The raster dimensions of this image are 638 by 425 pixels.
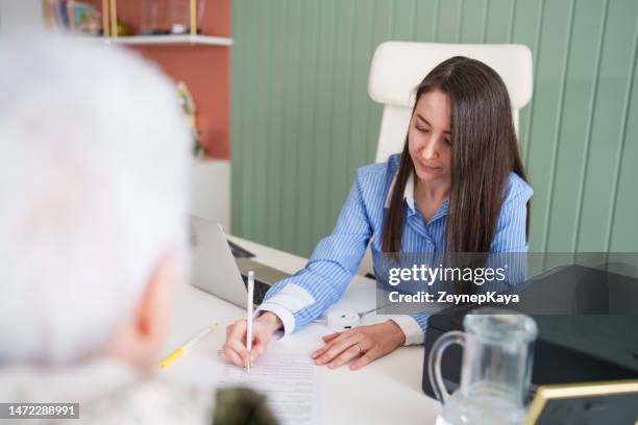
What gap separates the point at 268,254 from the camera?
1.64 m

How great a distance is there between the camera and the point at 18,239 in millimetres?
318

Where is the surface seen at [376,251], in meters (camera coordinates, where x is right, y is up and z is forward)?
(0.15, -0.10, 1.49)

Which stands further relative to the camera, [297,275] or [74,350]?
[297,275]

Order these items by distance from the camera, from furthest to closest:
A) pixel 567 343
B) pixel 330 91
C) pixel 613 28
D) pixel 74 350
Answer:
pixel 330 91
pixel 613 28
pixel 567 343
pixel 74 350

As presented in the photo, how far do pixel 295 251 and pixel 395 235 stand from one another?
1406 millimetres

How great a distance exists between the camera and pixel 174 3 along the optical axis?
110 inches

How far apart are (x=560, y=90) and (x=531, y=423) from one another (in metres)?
1.56

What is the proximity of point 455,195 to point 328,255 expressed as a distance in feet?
1.10

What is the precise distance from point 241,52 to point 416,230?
1.74 m

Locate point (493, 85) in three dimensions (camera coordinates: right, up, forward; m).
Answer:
(0.39, 0.28, 1.25)

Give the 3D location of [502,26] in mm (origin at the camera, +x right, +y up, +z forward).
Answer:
(667, 674, 2016)

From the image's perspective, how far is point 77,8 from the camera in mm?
3031

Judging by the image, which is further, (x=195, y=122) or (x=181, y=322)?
(x=195, y=122)

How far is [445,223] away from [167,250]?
1.07 meters

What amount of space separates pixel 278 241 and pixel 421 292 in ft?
5.21

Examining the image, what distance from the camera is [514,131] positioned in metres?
1.35

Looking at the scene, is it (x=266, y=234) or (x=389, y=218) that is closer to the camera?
(x=389, y=218)

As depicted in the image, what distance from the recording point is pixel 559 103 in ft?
6.36

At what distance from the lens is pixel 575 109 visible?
1907 millimetres

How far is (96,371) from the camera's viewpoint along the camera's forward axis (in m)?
0.34

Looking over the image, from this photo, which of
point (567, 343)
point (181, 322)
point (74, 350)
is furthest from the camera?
point (181, 322)

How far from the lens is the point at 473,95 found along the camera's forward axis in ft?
4.03
